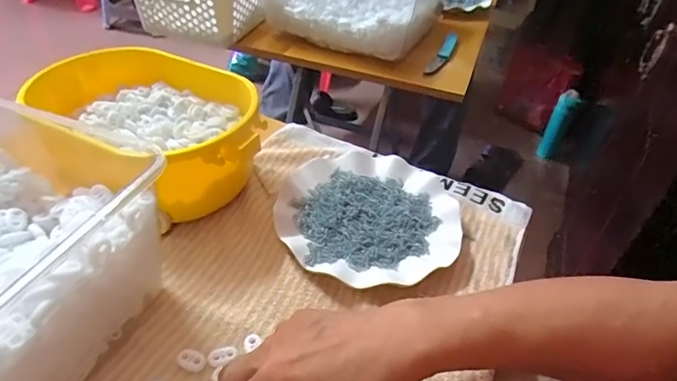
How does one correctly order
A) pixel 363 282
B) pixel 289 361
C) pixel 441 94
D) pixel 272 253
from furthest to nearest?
pixel 441 94 → pixel 272 253 → pixel 363 282 → pixel 289 361

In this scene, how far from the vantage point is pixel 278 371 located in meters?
0.27

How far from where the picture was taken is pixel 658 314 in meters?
0.31

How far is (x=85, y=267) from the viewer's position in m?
0.29

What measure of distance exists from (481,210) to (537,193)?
3.163ft

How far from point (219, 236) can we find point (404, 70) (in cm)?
44.5

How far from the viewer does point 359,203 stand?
0.48 meters

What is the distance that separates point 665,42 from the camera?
26.65 inches

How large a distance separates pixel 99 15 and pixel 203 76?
1871 mm

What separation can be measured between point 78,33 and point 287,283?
219.8 cm

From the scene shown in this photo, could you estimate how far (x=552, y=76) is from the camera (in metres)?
1.30

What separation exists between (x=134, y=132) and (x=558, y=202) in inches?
47.48

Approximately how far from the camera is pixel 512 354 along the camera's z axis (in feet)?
1.04

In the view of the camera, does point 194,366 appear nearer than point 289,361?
No

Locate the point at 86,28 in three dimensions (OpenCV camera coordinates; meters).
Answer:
(-1.156, -0.742, 2.114)

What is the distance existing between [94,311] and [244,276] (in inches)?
5.51

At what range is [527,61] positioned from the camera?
132.5cm

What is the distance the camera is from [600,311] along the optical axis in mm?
315

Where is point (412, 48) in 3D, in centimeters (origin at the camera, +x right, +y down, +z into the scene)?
(12.2, -23.3, 75.7)

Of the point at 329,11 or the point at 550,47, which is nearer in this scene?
the point at 329,11

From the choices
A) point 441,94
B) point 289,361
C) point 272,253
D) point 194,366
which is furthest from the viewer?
point 441,94

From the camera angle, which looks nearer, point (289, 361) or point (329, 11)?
point (289, 361)

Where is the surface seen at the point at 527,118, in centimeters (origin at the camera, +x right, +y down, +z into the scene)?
(61.2, -23.3, 149.1)
